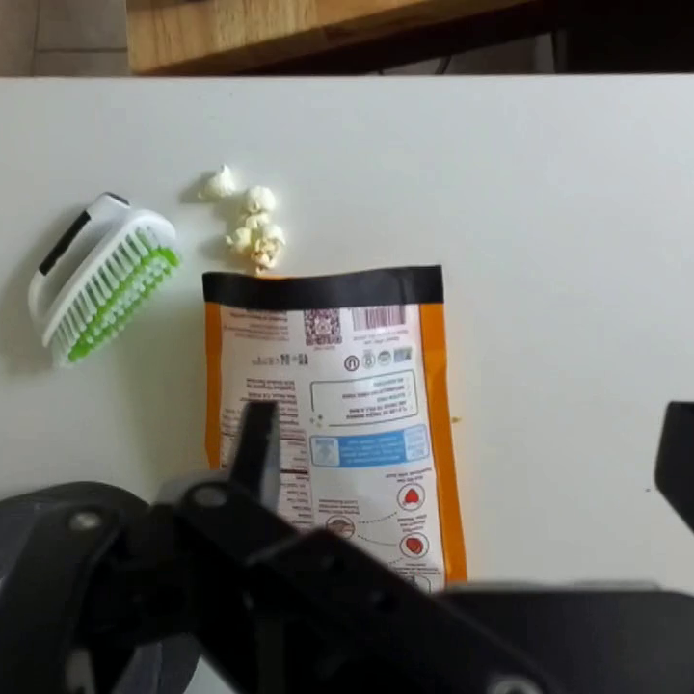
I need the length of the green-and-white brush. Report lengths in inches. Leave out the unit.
4.0

